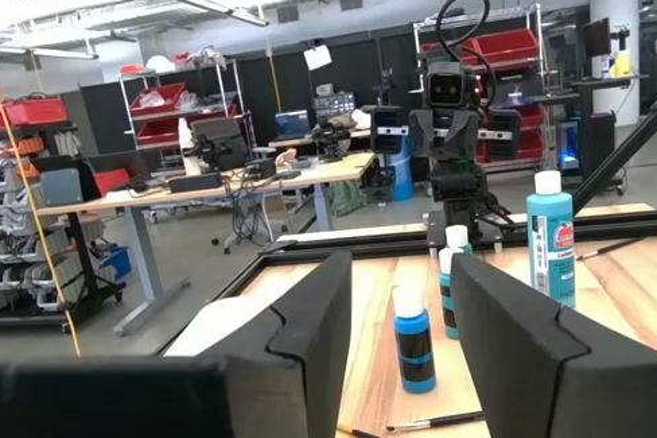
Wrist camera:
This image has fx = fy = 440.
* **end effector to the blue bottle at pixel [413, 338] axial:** 234 mm
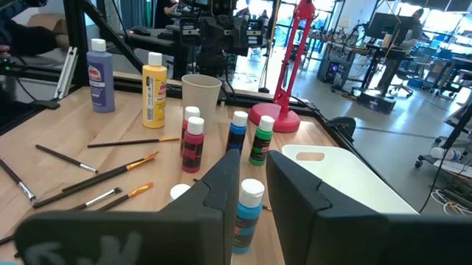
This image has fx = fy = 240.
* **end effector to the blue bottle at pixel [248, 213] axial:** 126 mm
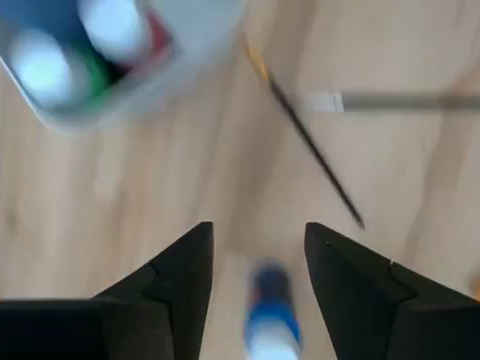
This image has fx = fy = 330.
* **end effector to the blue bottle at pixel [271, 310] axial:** 59 mm
